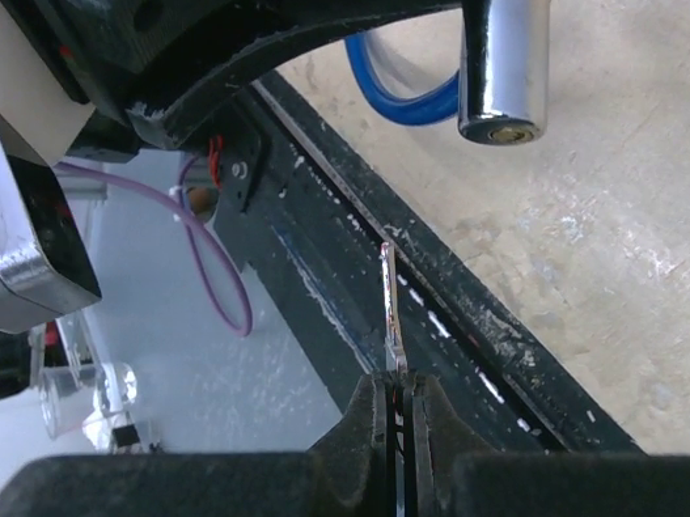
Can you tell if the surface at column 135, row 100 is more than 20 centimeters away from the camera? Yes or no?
No
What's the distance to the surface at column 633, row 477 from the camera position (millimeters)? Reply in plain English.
Seen from the camera, the surface at column 633, row 477 lies at a depth of 31 millimeters.
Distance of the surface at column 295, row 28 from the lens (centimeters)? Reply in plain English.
Along the camera's viewing axis, the surface at column 295, row 28 is 16.0 centimeters out.
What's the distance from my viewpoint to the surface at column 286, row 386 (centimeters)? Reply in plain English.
The distance between the lens and the surface at column 286, row 386 is 44.0 centimeters.
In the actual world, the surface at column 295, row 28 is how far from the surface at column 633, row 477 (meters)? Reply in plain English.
Going straight from the surface at column 295, row 28 to the surface at column 633, row 477 covers 0.153 meters.
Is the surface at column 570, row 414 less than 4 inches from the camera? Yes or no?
No
